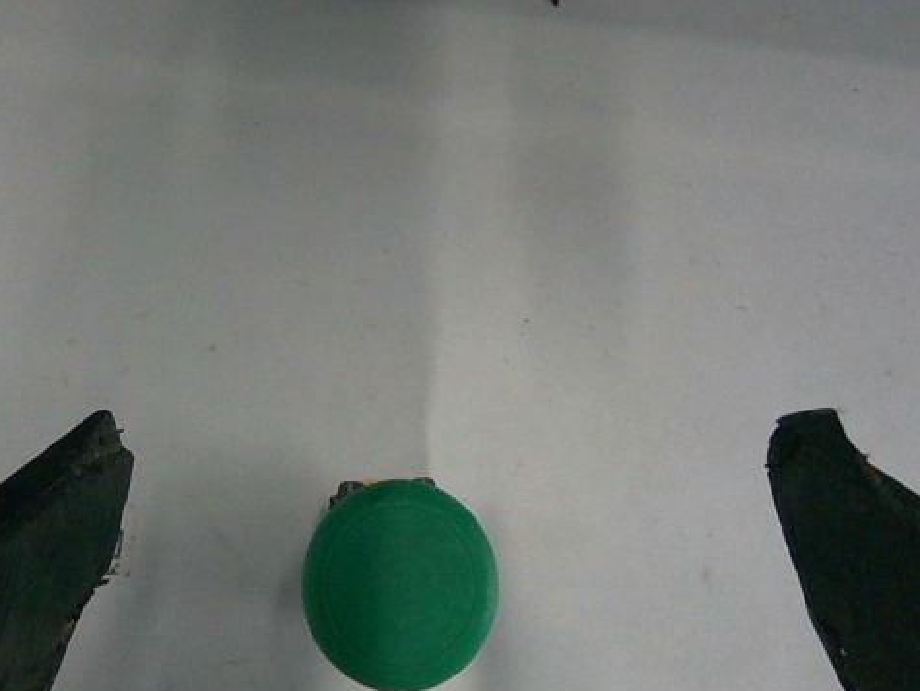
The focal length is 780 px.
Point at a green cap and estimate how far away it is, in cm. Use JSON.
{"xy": [400, 585], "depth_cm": 14.5}
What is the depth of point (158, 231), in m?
0.248
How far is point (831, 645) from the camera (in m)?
0.089
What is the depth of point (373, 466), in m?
0.225
